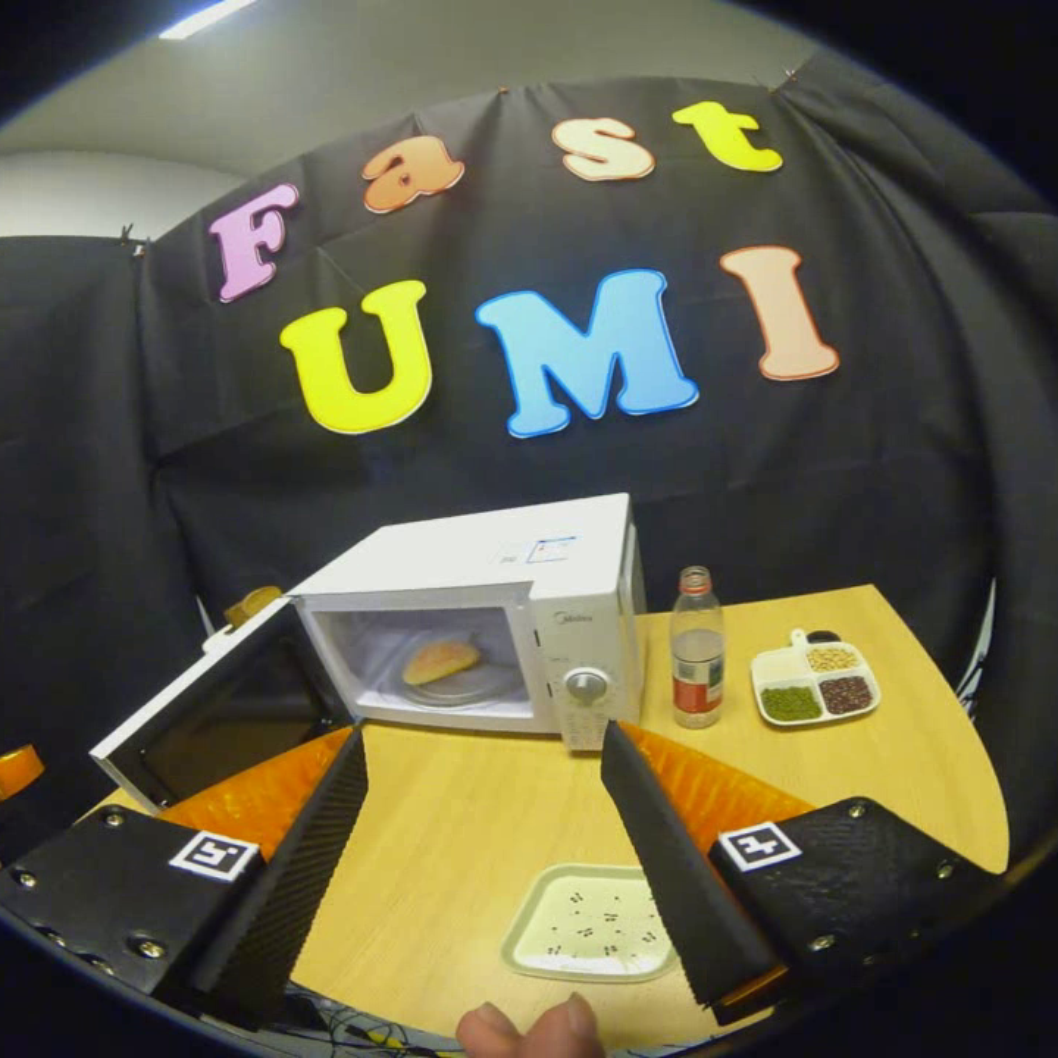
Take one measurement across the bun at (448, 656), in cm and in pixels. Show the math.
True span ≈ 11.2 cm
Edge pixels: (403, 672), (475, 648)
Span in the image = √((475 - 403)² + (672 - 648)²) = 76 px
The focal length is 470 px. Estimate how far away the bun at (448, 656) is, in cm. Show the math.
Distance from the camera = focal length · true span / span in the image = 470 · 11.2 / 76 = 69.3 cm
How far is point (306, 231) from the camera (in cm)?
73.5
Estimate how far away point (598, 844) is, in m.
0.35
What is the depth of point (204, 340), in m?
0.87
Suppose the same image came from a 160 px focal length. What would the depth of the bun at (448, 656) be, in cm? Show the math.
Distance from the camera = focal length · true span / span in the image = 160 · 11.2 / 76 = 23.6 cm
